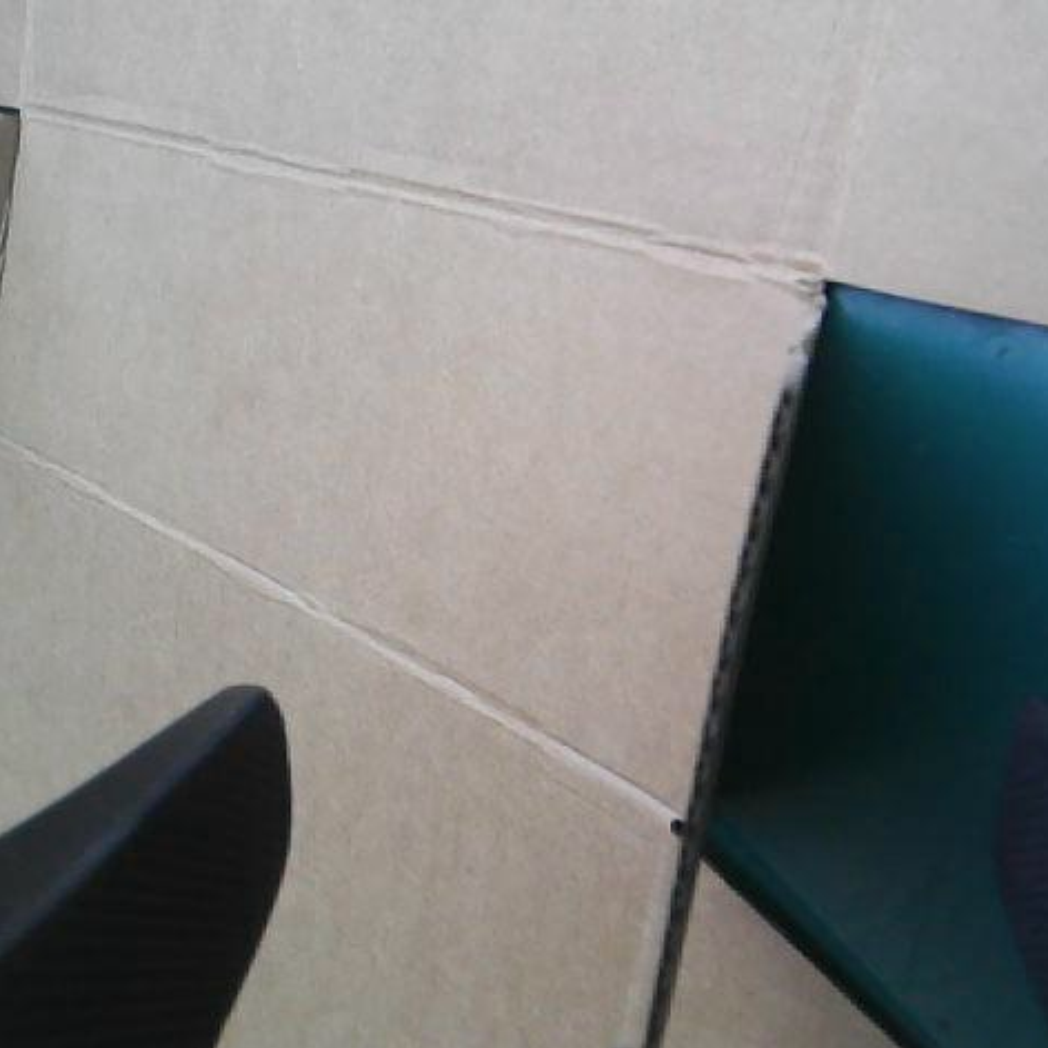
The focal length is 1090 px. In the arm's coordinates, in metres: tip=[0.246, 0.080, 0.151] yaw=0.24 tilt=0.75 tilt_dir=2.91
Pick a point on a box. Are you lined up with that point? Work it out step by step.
Box: pixel (369, 400)
Going straight down, the gripper lands at: (913, 675)
Error right in the picture ≈ -0.131 m
Error up in the picture ≈ 0.043 m
Picture right, in the arm's axes = (cos(yaw), sin(yaw)) = (cos(0.24), sin(0.24)) = (0.971, 0.238)
Picture up, in the arm's axes = (-sin(yaw), cos(yaw)) = (-0.238, 0.971)
Move = error right × picture right + error up × picture up = -0.131 × (0.971, 0.238) + 0.043 × (-0.238, 0.971) = (-0.137, 0.011) m
Target = tip + move = (0.246, 0.080) + (-0.137, 0.011) = (0.109, 0.091) m
Length of the move = √((-0.137)² + 0.011²) = 0.137 m
Lined up (within 0.02 m)? 0.137 ≥ 0.02, so no
